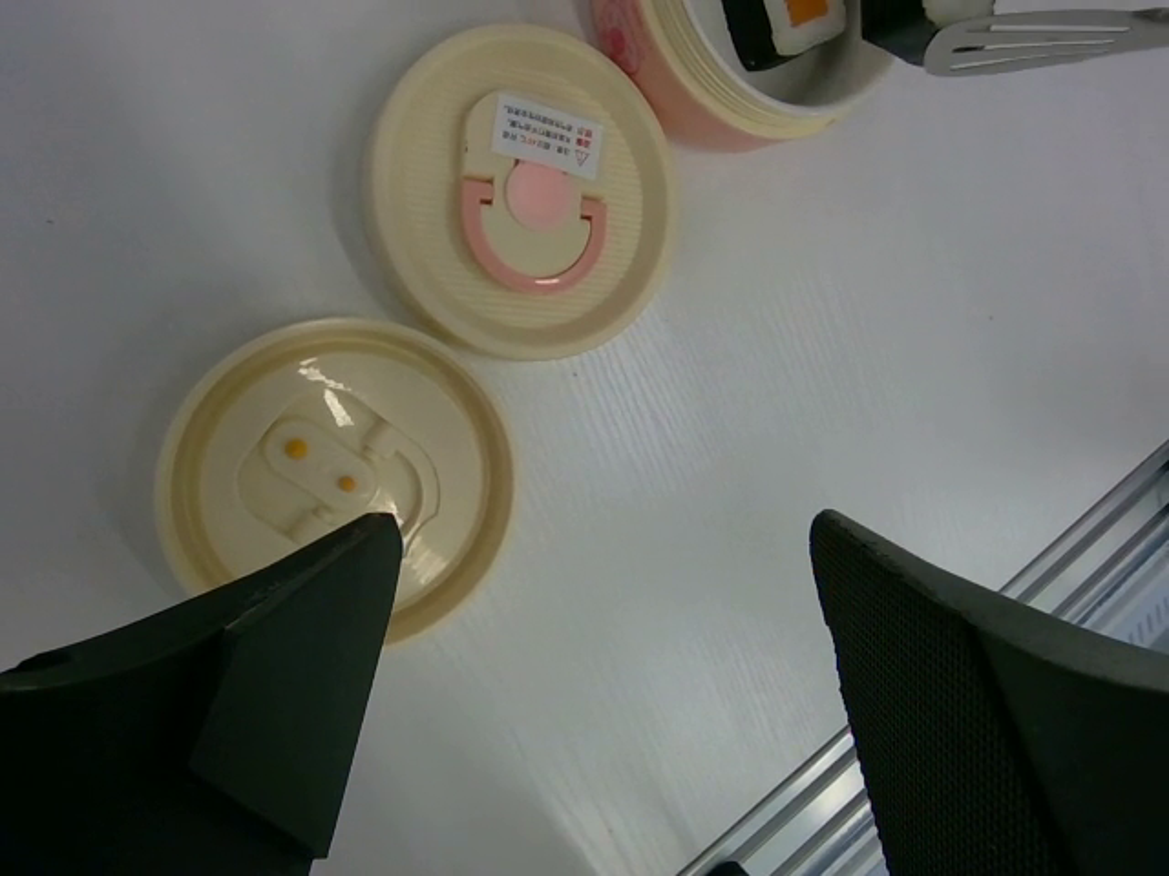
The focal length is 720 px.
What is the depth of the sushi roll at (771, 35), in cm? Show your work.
Physical size ~ 4.2 cm
Endpoints: (731, 35), (837, 35)
Apparent size = 837 - 731 = 106 px
Depth = focal length * physical size / apparent size = 720 * 4.2 / 106 = 28.5 cm
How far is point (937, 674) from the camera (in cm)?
9.3
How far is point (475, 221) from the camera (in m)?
0.243
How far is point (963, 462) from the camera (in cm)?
39.3
